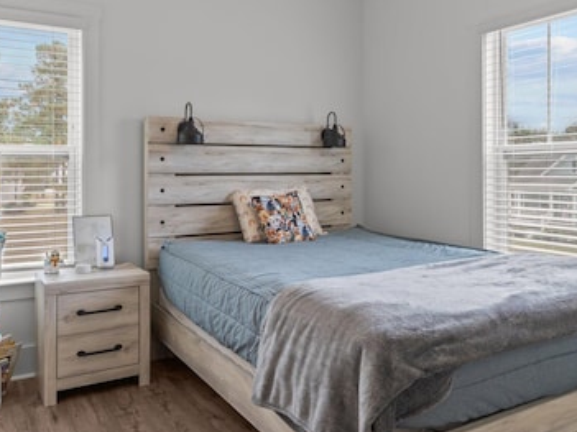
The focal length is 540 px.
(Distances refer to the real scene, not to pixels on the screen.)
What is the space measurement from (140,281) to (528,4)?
272 centimetres

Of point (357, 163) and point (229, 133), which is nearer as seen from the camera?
point (229, 133)

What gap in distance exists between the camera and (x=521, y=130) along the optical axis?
10.8 feet

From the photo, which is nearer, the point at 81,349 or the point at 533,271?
the point at 533,271

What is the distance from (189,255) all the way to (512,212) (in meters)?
1.97

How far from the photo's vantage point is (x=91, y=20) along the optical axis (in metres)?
3.14

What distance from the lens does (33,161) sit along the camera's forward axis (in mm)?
3071

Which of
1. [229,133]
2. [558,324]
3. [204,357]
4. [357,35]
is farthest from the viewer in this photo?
[357,35]

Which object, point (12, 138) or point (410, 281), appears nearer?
point (410, 281)

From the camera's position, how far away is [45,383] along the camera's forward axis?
2.70 metres

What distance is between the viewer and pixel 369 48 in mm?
4287

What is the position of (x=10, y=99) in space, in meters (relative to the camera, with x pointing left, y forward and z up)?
(1.62, 2.97, 0.68)

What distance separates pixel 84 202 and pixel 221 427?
156 cm

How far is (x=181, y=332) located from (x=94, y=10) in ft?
6.57

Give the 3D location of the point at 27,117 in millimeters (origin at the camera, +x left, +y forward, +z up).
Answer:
(1543, 3026, 582)

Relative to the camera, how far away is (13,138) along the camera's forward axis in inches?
118

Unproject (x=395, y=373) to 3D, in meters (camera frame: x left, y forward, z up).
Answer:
(-0.28, 1.46, -0.41)

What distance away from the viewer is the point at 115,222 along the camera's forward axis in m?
3.32

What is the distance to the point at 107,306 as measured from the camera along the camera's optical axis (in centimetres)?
286

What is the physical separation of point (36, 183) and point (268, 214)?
1418mm

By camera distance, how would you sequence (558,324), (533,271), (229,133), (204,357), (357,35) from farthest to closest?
(357,35) > (229,133) > (204,357) > (533,271) > (558,324)

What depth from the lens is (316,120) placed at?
4153 mm

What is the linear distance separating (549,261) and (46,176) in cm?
270
